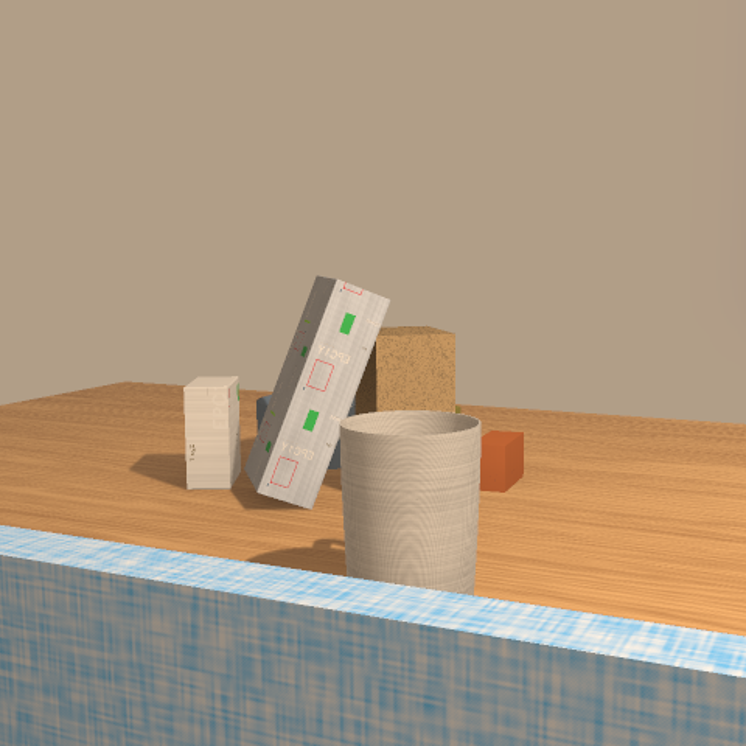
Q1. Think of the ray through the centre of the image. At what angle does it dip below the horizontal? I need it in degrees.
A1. 8°

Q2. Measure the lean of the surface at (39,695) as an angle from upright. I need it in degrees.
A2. 0°

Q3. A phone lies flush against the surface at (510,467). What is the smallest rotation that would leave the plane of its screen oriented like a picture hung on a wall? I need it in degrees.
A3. 0°

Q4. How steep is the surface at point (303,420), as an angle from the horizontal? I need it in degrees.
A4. 90°

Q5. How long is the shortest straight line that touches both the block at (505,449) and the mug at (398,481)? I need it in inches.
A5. 7.5 inches

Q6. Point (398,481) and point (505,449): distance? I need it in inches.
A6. 12.1 inches

